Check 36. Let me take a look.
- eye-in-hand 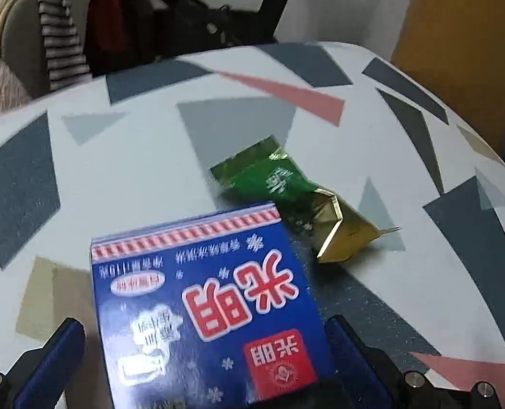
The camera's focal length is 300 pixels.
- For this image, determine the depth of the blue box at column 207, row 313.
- Approximately 10.0 cm.
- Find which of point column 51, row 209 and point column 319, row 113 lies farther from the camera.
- Point column 319, row 113.
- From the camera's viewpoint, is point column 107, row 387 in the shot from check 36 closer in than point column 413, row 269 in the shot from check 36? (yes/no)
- Yes.
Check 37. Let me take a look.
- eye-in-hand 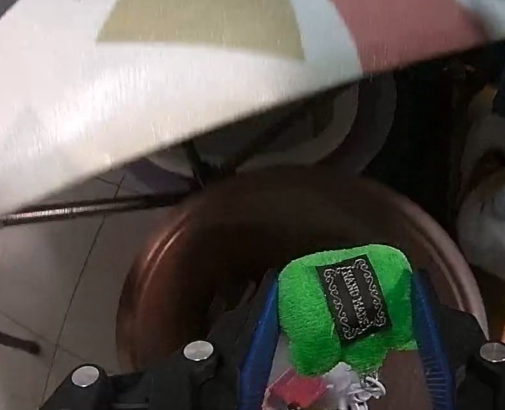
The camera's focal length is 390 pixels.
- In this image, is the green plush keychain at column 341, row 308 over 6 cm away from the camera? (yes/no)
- Yes.
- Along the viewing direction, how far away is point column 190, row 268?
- Approximately 32.5 cm.
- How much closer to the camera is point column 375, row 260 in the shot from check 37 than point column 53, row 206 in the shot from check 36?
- 4.6 cm.
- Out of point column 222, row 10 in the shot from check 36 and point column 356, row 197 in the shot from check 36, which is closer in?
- Point column 356, row 197 in the shot from check 36.
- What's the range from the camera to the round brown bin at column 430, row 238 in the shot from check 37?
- Approximately 27.2 cm.
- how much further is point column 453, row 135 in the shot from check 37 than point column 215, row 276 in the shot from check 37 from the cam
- Approximately 34.8 cm.
